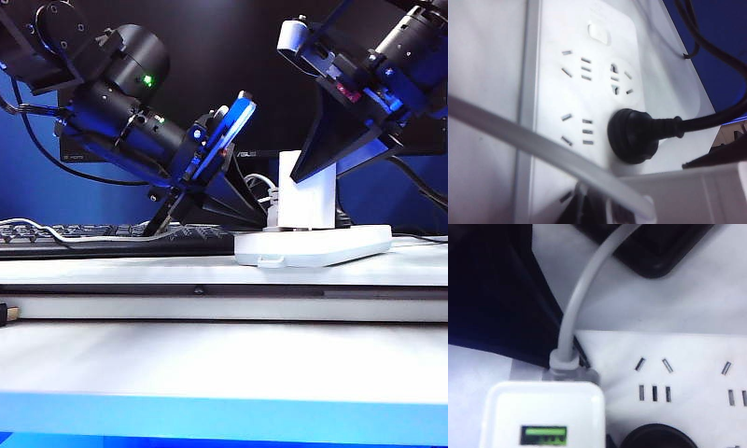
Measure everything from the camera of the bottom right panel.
Tell me how far into the scene the surface at (539, 241) sits, measured from the camera. Reply in plain English.

Somewhere near 22.9 centimetres.

Which sits further from the lens, the surface at (740, 317) or the surface at (689, 423)? Reply in plain English.

The surface at (740, 317).

camera to the surface at (705, 320) distance pls
Reply in plain English.

20.3 centimetres, roughly.

Distance from camera: which is greater, the surface at (697, 277) or the surface at (718, 396)? Reply in plain English.

The surface at (697, 277) is further.

What's the z-distance of the surface at (525, 333) from the camera? Reply in plain English.

Depth: 13.5 centimetres.

Any idea how far the surface at (539, 241) is from the surface at (705, 320)? Reply in plain English.

13.2 centimetres

